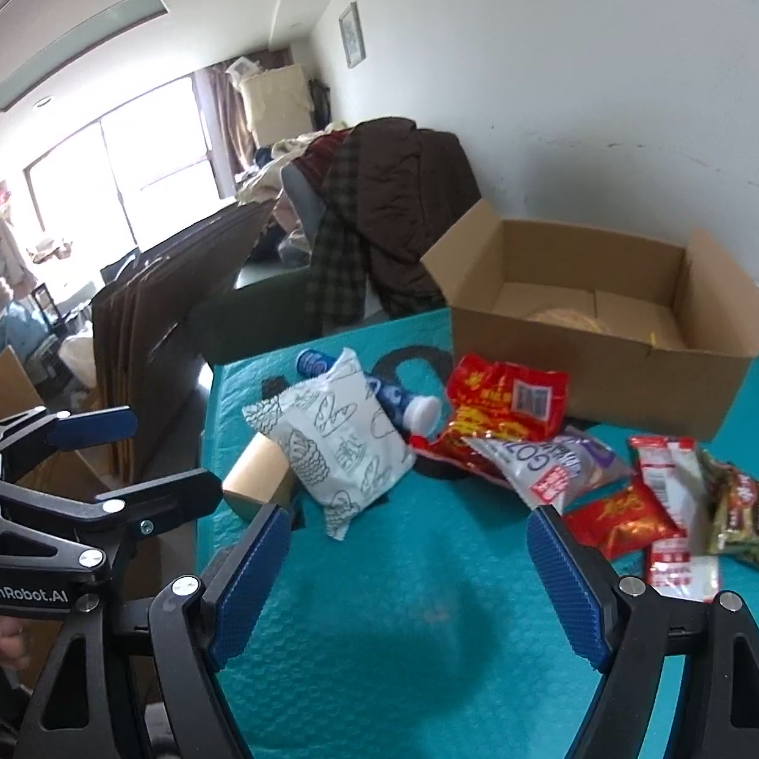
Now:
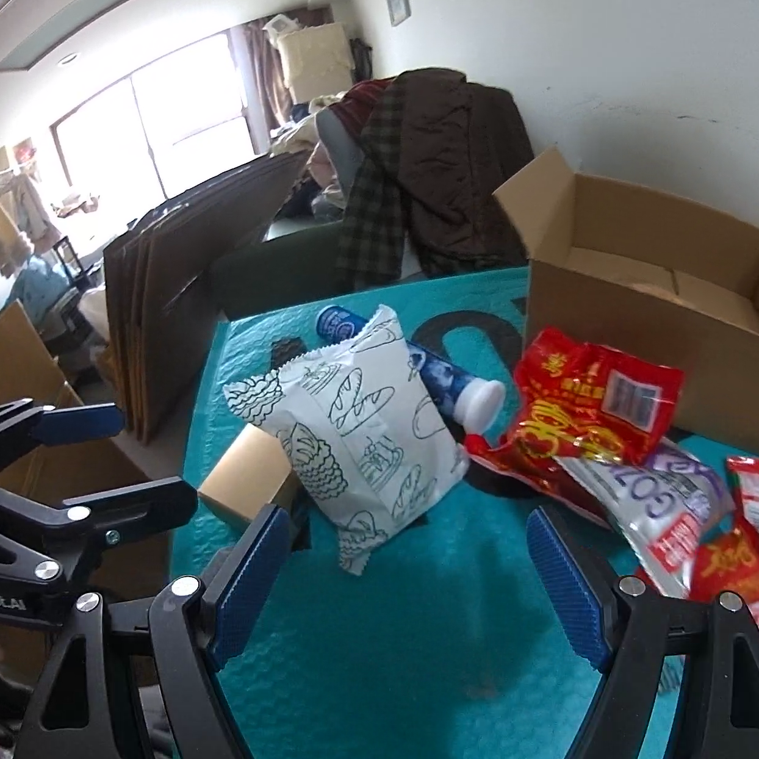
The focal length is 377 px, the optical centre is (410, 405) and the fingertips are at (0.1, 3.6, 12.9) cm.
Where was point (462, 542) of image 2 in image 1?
[414, 513]
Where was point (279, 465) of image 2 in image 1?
[280, 464]
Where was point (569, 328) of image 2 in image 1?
[484, 352]
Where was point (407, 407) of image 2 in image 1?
[366, 417]
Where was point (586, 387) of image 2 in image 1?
[497, 394]
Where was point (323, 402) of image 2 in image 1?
[310, 415]
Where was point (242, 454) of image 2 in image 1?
[254, 455]
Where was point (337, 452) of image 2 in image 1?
[321, 448]
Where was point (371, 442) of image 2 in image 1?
[343, 440]
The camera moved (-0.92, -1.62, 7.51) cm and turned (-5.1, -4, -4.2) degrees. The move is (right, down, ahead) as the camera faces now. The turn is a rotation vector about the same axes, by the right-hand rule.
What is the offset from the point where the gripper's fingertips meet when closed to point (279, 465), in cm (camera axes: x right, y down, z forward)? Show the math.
In image 1: (280, 464)
Lens distortion: small
Corrected for the turn = (280, 464) rotated by (5.1, 4, 4.2) degrees = (307, 421)
Shift in y = 421 - 465 = -44 px
Pixels from centre = 421 - 405 = 16 px
Depth = (focal length * move down - pixels from centre * move ahead) / shift = (377 * (-1.62) - 16 * 7.51) / (-44) = (-610.74 - 120.16) / (-44) = -730.9 / (-44) = 16.6 cm
Right of the camera: about -6.1 cm
Down from the camera: about 2.8 cm
Offset = (right, down, depth) - fingertips = (-6.1, 2.8, 16.6) - (0.1, 3.6, 12.9) = (-6.2, -0.8, 3.7) cm
Would closing now pinch that exact spot? no
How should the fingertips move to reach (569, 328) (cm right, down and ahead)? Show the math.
In image 1: (484, 352)
Lens distortion: too large to triangulate
Estimated depth: about 18.6 cm
Right of the camera: about 8.5 cm
Down from the camera: about -4.1 cm
Offset = (right, down, depth) - fingertips = (8.5, -4.1, 18.6) - (0.1, 3.6, 12.9) = (8.4, -7.7, 5.7) cm
Would closing now pinch that exact spot? no
